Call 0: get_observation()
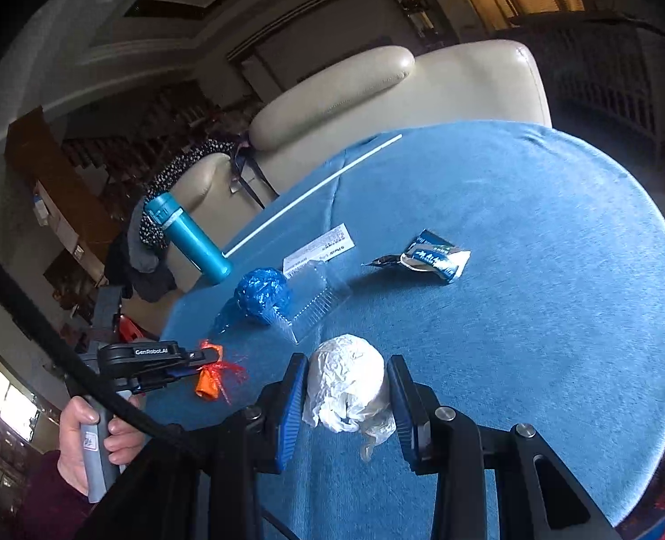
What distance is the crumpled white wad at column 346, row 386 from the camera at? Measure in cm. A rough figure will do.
around 10 cm

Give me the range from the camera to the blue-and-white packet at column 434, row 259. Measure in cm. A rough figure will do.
around 23 cm

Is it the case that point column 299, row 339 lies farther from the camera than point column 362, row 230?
no

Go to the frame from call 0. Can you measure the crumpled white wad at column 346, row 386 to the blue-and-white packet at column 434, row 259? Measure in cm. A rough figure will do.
around 17 cm

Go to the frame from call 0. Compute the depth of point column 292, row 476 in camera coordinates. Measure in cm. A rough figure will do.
around 17 cm

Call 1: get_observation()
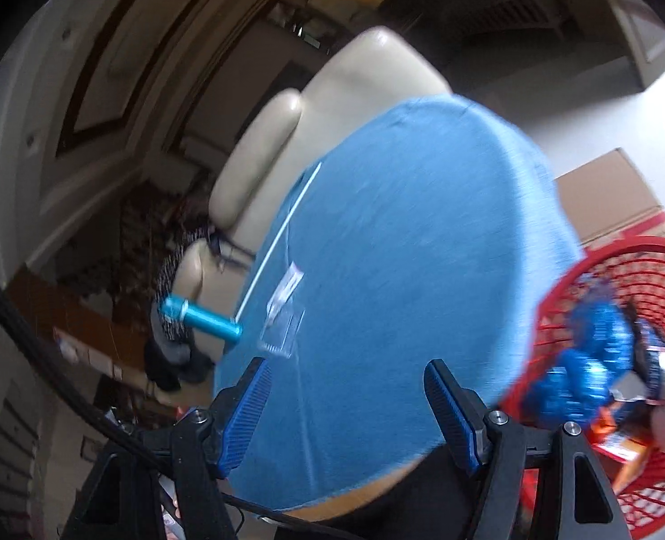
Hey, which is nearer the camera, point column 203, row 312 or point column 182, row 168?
point column 203, row 312

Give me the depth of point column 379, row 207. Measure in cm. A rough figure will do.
around 39 cm

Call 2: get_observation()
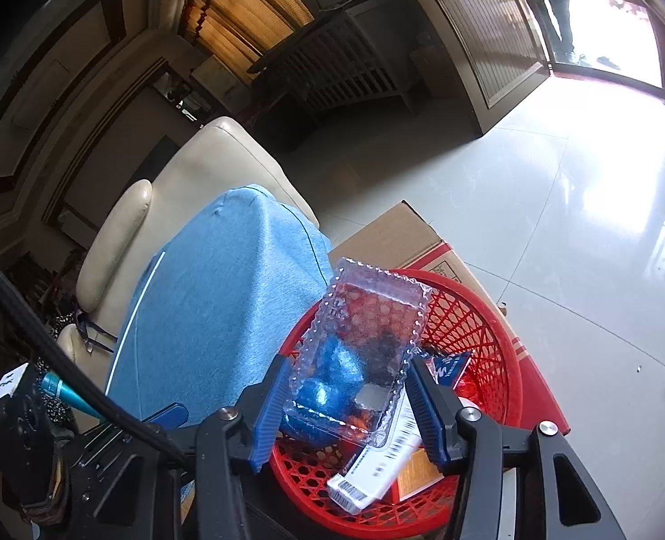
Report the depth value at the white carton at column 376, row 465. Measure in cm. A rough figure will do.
around 17 cm

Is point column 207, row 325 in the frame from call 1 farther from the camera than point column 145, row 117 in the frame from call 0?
no

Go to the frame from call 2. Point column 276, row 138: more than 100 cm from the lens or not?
yes

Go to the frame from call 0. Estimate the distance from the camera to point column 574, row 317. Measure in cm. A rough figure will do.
around 14 cm

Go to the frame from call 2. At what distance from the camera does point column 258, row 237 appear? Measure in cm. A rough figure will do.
around 37 cm

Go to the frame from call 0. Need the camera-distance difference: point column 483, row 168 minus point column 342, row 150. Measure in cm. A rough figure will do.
around -40 cm

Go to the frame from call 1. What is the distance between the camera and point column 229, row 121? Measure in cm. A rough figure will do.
around 394 cm

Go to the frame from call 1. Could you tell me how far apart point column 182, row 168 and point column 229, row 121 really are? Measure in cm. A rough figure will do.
around 120 cm

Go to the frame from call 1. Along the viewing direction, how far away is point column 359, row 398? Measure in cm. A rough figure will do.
around 25 cm

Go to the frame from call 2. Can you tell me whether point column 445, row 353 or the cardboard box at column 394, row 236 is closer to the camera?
point column 445, row 353

